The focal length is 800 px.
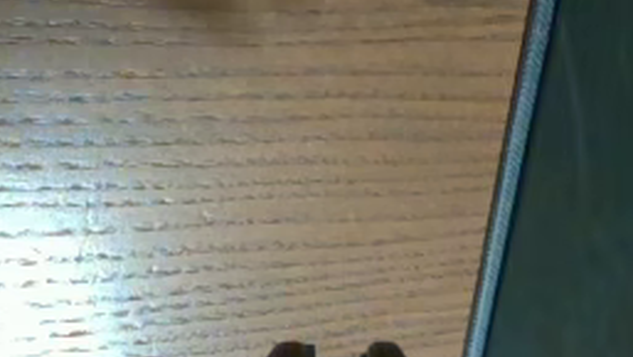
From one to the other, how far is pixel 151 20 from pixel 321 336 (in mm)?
74

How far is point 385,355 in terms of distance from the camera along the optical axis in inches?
3.51

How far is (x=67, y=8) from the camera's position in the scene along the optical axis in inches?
4.34

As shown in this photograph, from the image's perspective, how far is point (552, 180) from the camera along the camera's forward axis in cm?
14.2

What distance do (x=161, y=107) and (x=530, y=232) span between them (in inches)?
2.83

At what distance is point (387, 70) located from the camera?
13.5cm

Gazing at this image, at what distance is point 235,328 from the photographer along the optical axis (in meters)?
0.150

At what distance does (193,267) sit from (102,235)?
0.018 metres

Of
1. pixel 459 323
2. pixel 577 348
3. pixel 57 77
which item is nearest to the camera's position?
pixel 57 77

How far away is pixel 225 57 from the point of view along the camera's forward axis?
123 millimetres

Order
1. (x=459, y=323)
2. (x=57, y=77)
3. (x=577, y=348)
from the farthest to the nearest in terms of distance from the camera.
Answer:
(x=459, y=323) → (x=577, y=348) → (x=57, y=77)

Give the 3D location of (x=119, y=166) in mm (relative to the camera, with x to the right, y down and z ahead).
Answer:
(-31, -2, 125)

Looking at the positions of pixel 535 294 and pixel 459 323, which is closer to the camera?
pixel 535 294

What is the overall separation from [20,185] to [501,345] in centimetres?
9.8

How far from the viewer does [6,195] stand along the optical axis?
12.1cm

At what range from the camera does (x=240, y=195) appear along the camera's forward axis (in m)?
0.137

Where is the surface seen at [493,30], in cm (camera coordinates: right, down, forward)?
(3.1, -2.6, 14.0)

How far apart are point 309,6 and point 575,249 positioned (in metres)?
0.062

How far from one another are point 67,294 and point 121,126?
0.101ft

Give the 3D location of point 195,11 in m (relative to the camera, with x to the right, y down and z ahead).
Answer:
(-0.018, -0.025, 0.117)

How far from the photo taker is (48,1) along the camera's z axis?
109 millimetres

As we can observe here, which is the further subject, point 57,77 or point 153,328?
point 153,328
